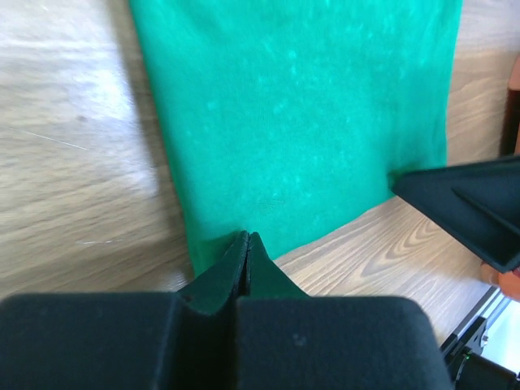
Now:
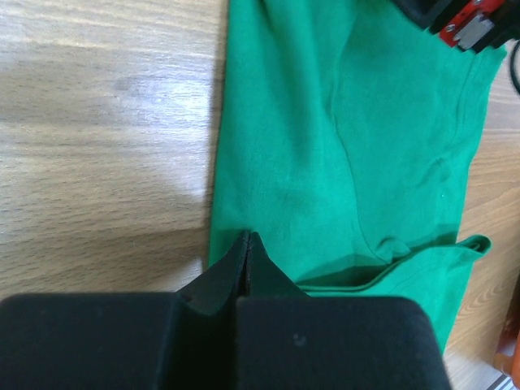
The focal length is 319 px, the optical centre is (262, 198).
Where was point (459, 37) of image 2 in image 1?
moved
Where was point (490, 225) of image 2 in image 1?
[455, 122]
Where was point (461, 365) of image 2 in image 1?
[448, 279]
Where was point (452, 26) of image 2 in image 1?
moved
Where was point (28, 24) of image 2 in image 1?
out of view
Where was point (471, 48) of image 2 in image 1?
moved
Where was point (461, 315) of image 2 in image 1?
hidden
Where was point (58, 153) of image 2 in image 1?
out of view
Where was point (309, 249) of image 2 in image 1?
[228, 131]
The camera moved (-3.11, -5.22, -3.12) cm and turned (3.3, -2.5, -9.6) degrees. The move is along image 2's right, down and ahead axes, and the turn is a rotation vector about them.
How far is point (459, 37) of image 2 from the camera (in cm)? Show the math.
Same point in image 1: it moved, so can't triangulate
Estimated depth ≈ 10.8 cm
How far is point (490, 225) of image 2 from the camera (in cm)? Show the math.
Same point in image 1: (455, 122)
Lens distortion: small
With the camera's turn undone = (455, 122) rotated by (-3.3, 2.5, 9.6) degrees = (481, 174)
Parallax in y = 174 - 225 = -51 px
Pixels from centre = 174 - 198 = -24 px
Depth = (focal length × move down - pixels from centre × move ahead) / parallax = (319 × (-5.22) - (-24) × (-3.12)) / (-51) = (-1665.18 - 74.88) / (-51) = -1740.06 / (-51) = 34.1 cm
